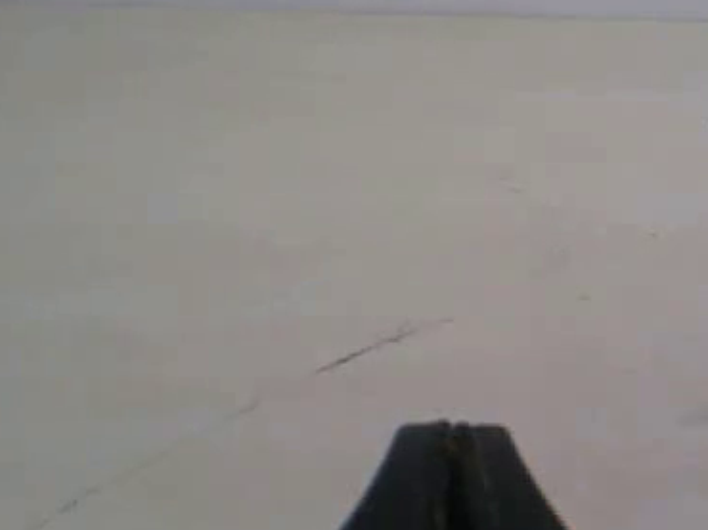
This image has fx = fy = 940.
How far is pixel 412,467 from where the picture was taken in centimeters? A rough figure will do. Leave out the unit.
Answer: 10
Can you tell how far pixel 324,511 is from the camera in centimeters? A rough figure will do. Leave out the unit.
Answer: 32
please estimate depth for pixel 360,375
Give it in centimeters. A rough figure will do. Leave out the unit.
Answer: 37
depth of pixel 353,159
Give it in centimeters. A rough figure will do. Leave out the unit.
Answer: 51
